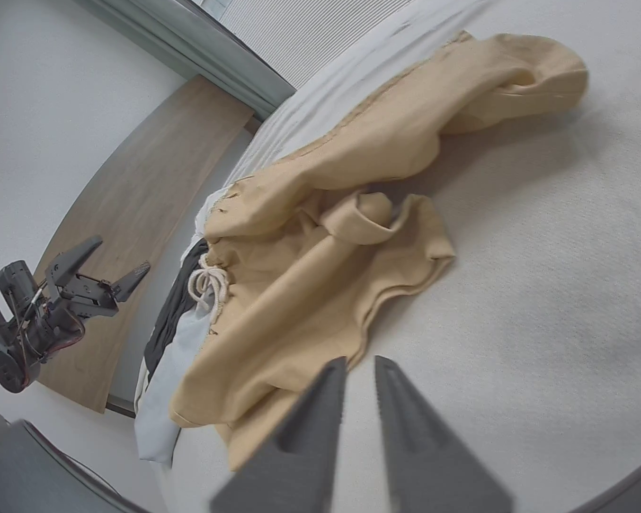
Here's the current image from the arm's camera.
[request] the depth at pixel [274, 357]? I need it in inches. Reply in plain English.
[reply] Measured from the camera, pixel [274, 357] is 6.2 in away.
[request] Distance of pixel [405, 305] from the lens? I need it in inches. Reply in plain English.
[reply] Pixel [405, 305] has a depth from the camera of 5.4 in.
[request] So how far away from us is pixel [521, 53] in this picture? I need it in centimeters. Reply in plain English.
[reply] In this image, the depth of pixel [521, 53] is roughly 8.1 cm.
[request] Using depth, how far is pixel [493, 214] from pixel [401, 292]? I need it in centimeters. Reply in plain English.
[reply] A string stretched from pixel [493, 214] to pixel [401, 292] would measure 6.8 cm.
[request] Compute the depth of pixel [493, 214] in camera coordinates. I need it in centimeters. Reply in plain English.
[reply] Pixel [493, 214] lies at roughly 11.1 cm from the camera.
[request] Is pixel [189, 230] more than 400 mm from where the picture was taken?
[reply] Yes.
